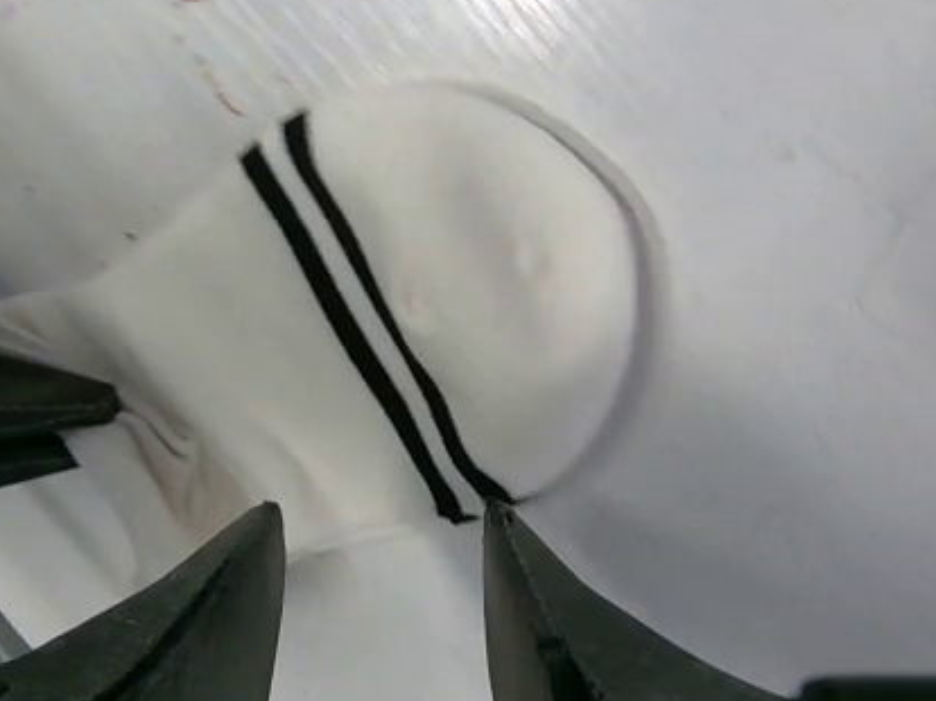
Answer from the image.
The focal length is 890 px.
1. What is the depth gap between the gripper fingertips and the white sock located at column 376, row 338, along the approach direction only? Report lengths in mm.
Something like 41 millimeters.
